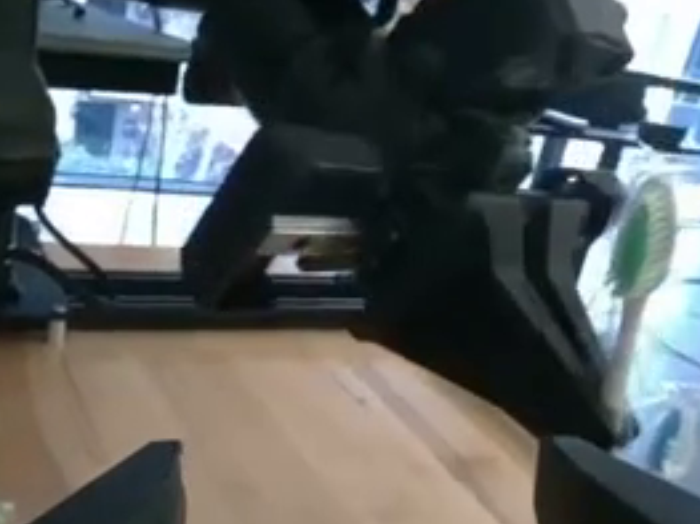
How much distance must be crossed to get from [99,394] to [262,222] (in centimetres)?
37.0

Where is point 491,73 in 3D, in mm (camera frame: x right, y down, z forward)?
(41, -55, 262)

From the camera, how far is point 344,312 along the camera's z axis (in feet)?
2.390

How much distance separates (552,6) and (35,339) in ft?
1.475

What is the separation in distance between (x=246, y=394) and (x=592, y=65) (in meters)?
0.376

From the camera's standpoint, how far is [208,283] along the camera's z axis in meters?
0.218

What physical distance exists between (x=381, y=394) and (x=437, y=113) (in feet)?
1.252

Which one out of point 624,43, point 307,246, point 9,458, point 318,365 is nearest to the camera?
point 307,246

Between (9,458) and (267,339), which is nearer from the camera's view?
(9,458)

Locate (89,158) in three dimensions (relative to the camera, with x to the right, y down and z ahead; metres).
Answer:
(-1.040, -0.410, 3.394)

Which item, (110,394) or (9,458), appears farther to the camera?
(110,394)

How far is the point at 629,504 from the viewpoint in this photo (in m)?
0.084

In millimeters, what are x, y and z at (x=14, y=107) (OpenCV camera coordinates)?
(-212, -97, 538)

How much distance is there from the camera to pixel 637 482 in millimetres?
90

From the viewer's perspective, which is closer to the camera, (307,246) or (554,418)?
(307,246)

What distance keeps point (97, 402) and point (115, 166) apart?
304.3cm

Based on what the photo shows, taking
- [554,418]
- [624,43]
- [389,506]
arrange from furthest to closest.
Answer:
[389,506]
[624,43]
[554,418]

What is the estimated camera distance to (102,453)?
1.569 ft

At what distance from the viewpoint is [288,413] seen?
0.571m

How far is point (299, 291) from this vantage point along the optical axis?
74.1cm

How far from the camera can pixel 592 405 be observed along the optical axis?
0.241 metres

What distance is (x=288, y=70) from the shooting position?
288mm

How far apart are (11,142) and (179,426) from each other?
210 millimetres
